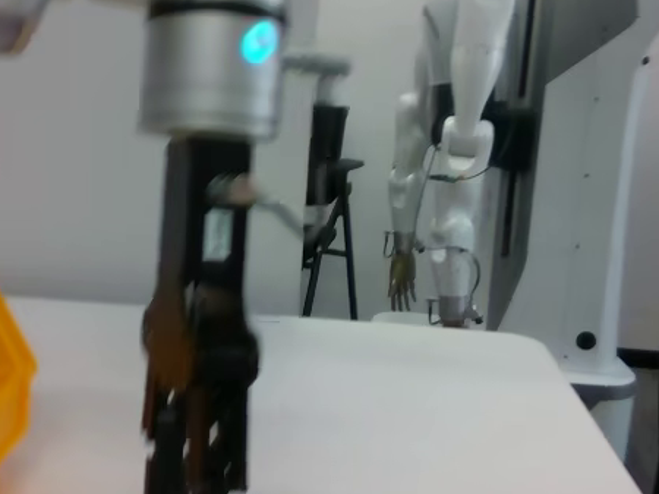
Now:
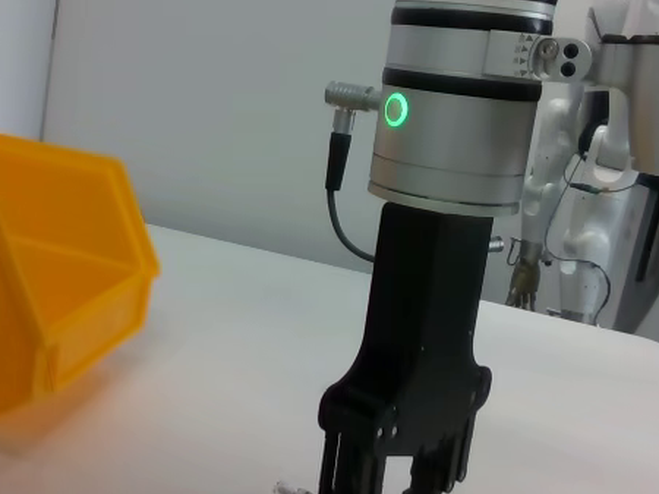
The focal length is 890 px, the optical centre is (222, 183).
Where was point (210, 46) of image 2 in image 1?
[63, 108]
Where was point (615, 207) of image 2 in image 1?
[473, 192]
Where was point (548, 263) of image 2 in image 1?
[421, 250]
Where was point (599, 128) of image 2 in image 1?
[448, 119]
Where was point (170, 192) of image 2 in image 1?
[43, 259]
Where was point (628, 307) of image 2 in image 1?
[499, 283]
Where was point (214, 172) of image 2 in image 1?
[85, 232]
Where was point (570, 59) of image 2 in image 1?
moved
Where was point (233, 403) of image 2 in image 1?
[131, 492]
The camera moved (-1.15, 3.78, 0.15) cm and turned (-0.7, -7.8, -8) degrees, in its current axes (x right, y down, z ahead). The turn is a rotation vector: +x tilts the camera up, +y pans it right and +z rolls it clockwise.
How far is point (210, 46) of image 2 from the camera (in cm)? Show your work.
Same point in image 1: (63, 108)
Lens distortion: small
Without the rotation = (63, 108) rotated by (0.7, 7.8, 8) degrees = (198, 85)
Parallax in y = 85 − 46 = 39 px
Pixels from centre = 85 − 183 = -98 px
Depth = (focal length × move down − pixels from centre × move ahead) ÷ parallax = (890 × 3.78 − (-98) × 0.15) ÷ 39 = (3364.2 − (-14.7)) ÷ 39 = 3378.9 ÷ 39 = 86.6 cm
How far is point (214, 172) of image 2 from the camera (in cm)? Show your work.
Same point in image 1: (85, 232)
Lens distortion: small
Without the rotation = (85, 232) rotated by (0.7, 7.8, 8) degrees = (202, 210)
Parallax in y = 210 − 172 = 38 px
Pixels from centre = 210 − 183 = 27 px
Depth = (focal length × move down − pixels from centre × move ahead) ÷ parallax = (890 × 3.78 − 27 × 0.15) ÷ 38 = (3364.2 − 4.05) ÷ 38 = 3360.15 ÷ 38 = 88.4 cm
